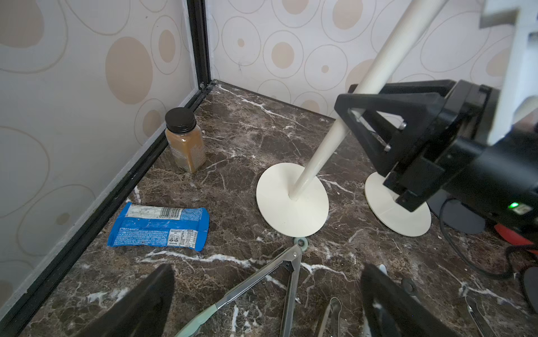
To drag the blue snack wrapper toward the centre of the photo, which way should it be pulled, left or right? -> Right.
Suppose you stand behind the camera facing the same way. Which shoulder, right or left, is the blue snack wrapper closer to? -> Left.
